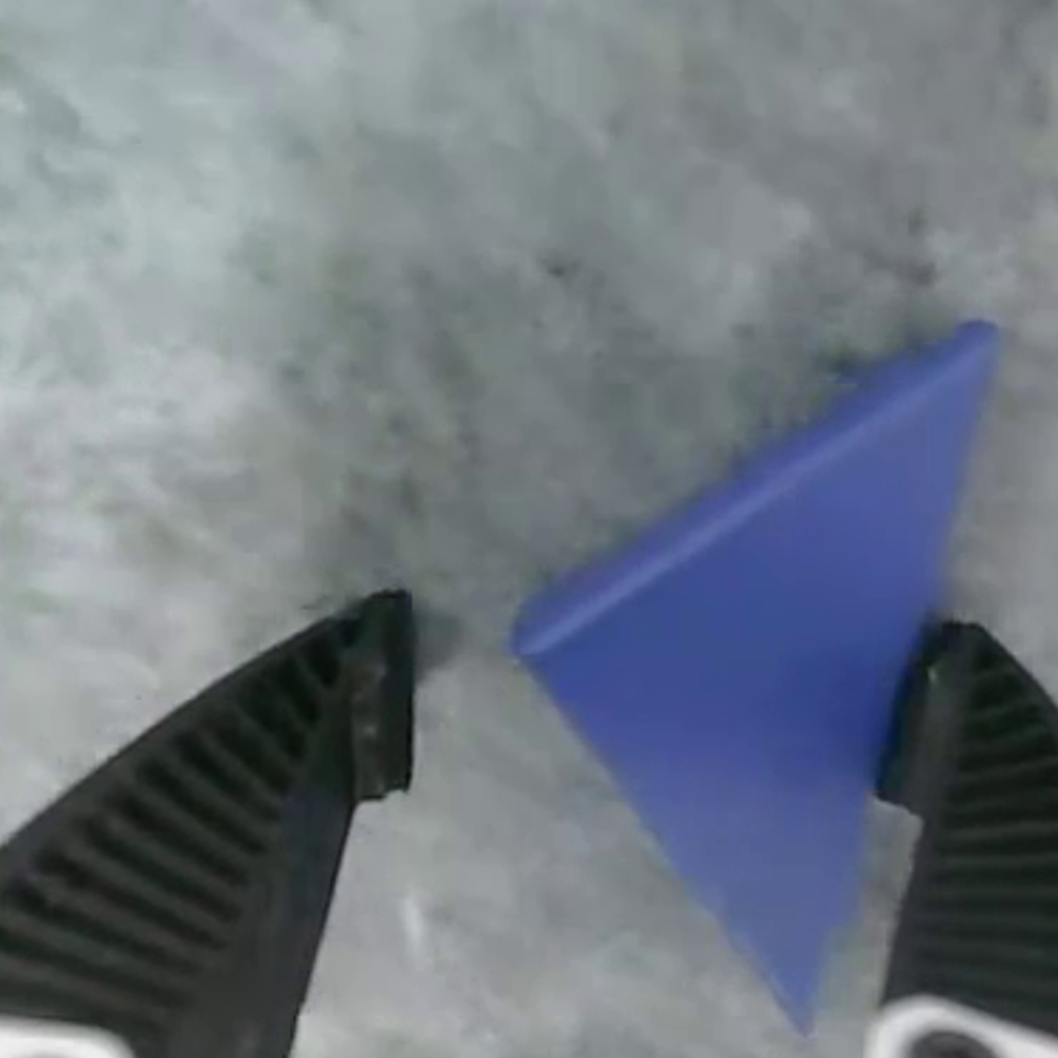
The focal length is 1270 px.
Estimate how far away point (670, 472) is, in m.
0.115
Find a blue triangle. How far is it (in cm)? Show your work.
Pixel: (729, 655)
Edge pixels: (559, 583), (899, 677)
Apparent span = sqrt((899 - 559)**2 + (677 - 583)**2) = 353 px
Actual span ~ 3.1 cm
Distance = focal length * actual span / apparent span = 1270 * 3.1 / 353 = 11.2 cm
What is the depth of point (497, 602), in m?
0.118
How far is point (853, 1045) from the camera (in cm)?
13.1
